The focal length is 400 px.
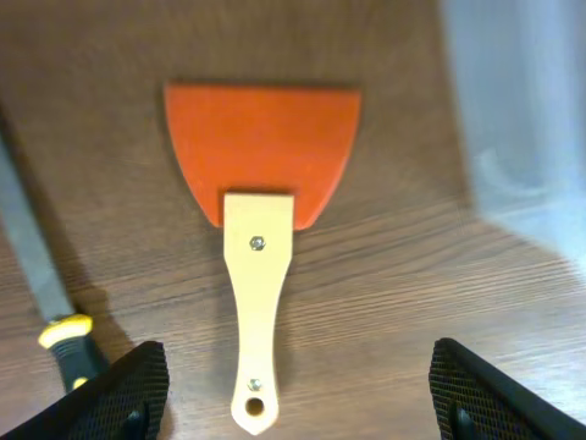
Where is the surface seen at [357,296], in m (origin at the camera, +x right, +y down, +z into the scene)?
(0.035, 0.042, 0.215)

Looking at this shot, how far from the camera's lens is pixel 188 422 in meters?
0.227

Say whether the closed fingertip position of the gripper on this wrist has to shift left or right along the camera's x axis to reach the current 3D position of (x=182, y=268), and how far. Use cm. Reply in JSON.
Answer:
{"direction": "left", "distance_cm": 6.1}

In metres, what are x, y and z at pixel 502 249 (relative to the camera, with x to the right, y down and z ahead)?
(0.113, 0.016, 0.210)

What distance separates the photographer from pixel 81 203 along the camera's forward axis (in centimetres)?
21.1

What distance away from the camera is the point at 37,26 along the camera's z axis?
20.0cm

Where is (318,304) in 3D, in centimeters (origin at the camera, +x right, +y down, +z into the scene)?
(1.4, 4.6, 21.6)

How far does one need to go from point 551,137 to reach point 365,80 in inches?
3.99

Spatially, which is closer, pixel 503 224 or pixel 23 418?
pixel 503 224

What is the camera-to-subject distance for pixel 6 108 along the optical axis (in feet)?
0.675

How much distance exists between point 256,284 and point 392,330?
80 mm

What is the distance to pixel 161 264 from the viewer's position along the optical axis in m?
0.215

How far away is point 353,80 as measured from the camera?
0.200 metres

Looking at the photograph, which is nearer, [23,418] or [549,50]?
[549,50]

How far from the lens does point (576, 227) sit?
0.208 metres

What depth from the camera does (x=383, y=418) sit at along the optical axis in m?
0.225

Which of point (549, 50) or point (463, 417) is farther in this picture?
point (549, 50)

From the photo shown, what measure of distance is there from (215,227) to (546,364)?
200 millimetres

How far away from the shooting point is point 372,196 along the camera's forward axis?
0.681 ft

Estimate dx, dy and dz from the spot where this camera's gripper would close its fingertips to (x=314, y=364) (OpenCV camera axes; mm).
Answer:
(11, 47, 126)

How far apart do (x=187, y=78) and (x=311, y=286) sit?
0.412 feet

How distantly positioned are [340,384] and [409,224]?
98 millimetres

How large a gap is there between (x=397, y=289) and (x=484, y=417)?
5.76 inches

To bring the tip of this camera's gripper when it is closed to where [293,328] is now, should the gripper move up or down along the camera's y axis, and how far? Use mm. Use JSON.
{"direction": "down", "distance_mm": 26}

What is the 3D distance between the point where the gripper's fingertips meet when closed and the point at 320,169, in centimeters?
12.1

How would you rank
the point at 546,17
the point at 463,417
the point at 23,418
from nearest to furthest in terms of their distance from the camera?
1. the point at 463,417
2. the point at 546,17
3. the point at 23,418

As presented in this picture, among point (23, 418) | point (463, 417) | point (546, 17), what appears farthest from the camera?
point (23, 418)
